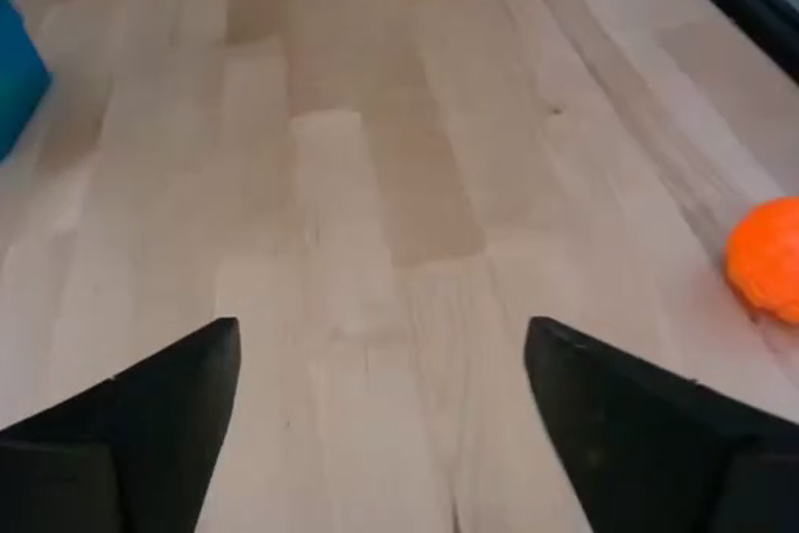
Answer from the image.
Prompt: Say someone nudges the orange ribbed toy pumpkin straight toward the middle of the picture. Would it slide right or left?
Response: left

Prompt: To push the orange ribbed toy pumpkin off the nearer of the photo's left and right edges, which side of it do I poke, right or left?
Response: left

